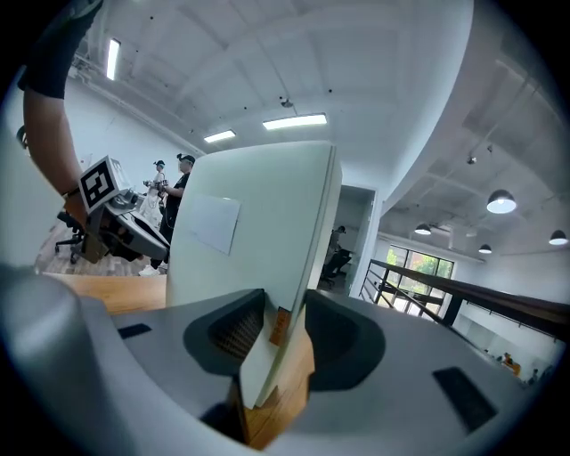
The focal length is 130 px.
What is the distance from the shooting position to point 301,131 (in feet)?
9.60

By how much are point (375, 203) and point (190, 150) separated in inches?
216.18

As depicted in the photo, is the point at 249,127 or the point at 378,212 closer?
the point at 378,212

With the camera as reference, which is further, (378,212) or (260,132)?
(260,132)

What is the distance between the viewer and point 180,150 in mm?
3314

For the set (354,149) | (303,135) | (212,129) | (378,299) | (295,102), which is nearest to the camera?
(378,299)

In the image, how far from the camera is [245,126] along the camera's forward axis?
3260mm

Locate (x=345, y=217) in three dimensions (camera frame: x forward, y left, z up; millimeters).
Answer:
(4736, -2242, 289)

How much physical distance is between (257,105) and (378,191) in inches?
129.50

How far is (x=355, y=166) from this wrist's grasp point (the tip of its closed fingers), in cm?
321.3

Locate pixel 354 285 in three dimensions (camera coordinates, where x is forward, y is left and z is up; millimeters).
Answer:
(2231, -1296, -1124)

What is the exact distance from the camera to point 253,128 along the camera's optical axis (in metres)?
3.25

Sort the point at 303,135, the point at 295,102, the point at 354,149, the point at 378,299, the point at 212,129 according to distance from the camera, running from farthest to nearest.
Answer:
the point at 212,129 → the point at 303,135 → the point at 354,149 → the point at 295,102 → the point at 378,299

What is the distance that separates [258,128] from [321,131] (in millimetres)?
1732

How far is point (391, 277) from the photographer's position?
161.45 inches

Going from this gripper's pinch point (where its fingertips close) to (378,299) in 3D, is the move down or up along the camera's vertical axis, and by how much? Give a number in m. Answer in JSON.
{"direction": "down", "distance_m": 0.976}

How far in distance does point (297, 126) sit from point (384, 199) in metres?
2.56

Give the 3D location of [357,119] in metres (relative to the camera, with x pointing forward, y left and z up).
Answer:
(2.103, -1.472, 2.142)

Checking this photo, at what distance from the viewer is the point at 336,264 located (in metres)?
2.97

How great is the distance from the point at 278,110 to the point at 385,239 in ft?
17.94

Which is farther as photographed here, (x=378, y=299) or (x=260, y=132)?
(x=260, y=132)

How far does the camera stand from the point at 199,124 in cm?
338.5

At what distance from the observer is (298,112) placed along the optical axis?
2.44 metres

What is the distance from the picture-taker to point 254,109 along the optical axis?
8.605 ft

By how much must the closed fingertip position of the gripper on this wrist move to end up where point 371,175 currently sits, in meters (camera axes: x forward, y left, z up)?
(2.308, -1.816, 1.086)

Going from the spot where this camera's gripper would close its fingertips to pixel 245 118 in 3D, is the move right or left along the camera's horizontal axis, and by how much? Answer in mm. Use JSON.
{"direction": "left", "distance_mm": 1044}

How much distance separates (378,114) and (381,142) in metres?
0.71
